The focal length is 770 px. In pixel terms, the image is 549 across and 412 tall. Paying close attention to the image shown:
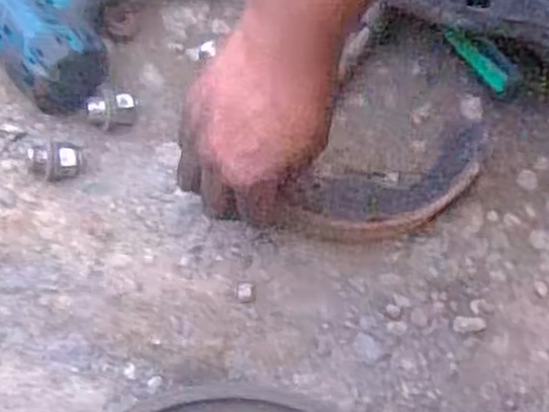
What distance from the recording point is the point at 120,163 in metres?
0.55

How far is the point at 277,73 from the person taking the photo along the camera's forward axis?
1.321ft

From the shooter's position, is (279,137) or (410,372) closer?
(279,137)

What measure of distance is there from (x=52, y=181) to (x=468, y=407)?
0.32m

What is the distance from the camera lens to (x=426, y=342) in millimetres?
511

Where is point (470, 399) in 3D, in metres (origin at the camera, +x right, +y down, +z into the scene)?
(0.125, 0.124, 0.500)

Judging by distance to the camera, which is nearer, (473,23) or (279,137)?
(279,137)

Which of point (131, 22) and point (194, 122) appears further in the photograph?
point (131, 22)

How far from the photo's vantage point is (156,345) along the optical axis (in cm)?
49.6

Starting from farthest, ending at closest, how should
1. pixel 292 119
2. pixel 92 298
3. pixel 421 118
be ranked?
1. pixel 421 118
2. pixel 92 298
3. pixel 292 119

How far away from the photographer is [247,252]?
0.53m

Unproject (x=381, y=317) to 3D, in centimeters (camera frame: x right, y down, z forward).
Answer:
(7.1, 7.4, 51.7)

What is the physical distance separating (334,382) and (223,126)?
0.606 feet

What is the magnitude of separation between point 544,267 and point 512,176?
0.07 m

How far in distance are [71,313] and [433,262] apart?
24.5cm

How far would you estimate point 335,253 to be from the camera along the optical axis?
0.54 metres

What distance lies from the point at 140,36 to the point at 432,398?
33.3 centimetres

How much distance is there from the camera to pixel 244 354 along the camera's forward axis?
0.50 metres

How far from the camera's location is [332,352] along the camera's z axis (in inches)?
19.94

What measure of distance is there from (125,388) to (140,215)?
12.1cm

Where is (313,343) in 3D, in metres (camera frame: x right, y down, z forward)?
(0.026, 0.091, 0.508)

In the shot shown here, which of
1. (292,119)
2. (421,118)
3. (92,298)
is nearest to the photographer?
(292,119)

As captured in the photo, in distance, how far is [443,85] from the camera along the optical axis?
583 mm
